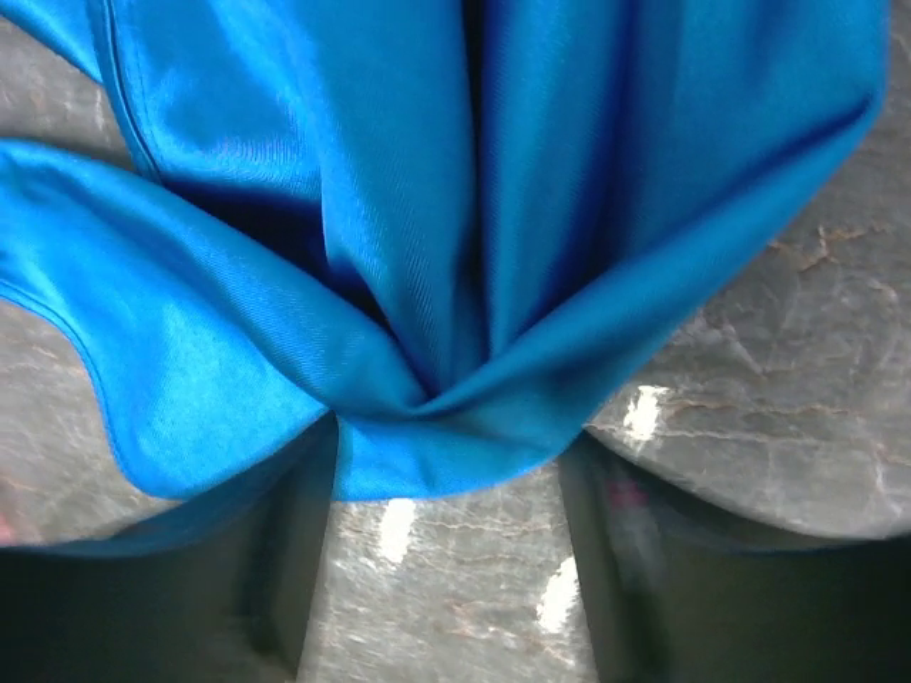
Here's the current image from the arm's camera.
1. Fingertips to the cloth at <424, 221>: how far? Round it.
Looks like 6 centimeters.
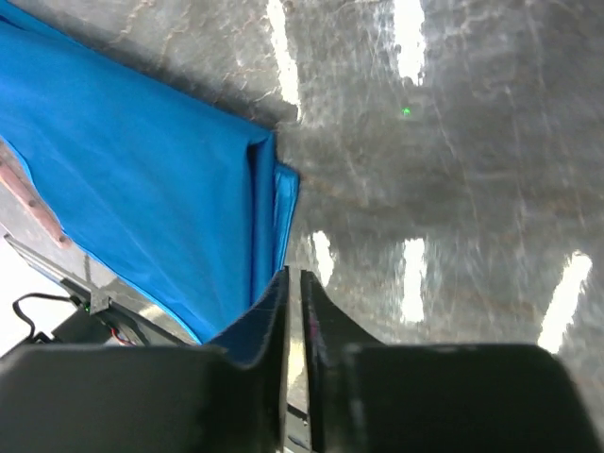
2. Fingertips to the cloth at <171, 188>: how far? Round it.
Looks like 8 centimeters.
